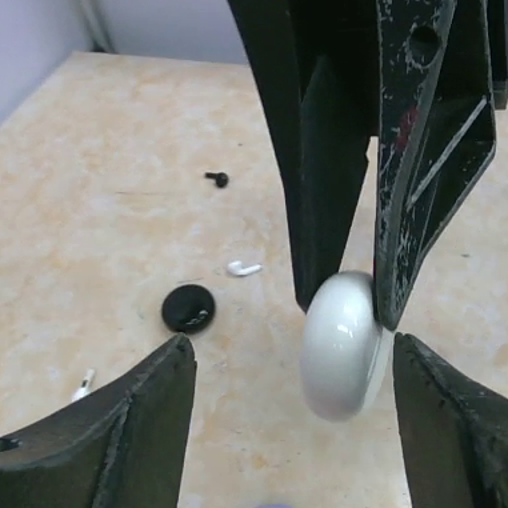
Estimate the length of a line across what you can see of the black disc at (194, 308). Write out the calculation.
Physical size ≈ 4.8 cm
Opposite edges: (162, 308), (215, 308)
Size in the image = 215 - 162 = 53 px
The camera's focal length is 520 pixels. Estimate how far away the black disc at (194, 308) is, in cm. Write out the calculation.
Depth = focal length · physical size / size in the image = 520 · 4.8 / 53 = 47.1 cm
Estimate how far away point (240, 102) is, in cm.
67.4
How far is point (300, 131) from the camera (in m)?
0.154
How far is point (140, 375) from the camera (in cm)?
10.8
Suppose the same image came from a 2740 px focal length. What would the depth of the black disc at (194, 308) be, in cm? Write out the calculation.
Depth = focal length · physical size / size in the image = 2740 · 4.8 / 53 = 248.2 cm
